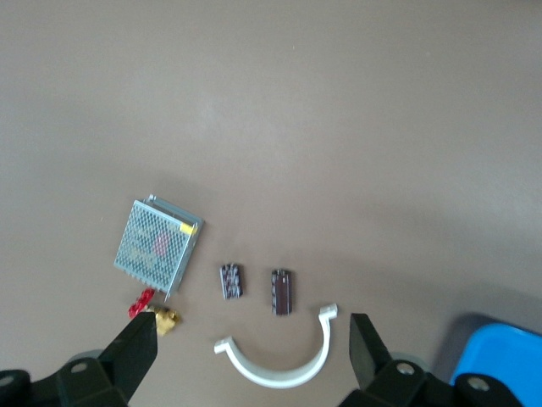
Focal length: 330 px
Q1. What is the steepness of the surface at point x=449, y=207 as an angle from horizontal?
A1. 0°

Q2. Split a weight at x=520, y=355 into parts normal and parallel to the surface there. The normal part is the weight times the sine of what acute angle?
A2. 90°

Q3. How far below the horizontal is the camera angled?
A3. 78°

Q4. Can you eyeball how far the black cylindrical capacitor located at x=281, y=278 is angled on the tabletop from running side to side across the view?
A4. 89°

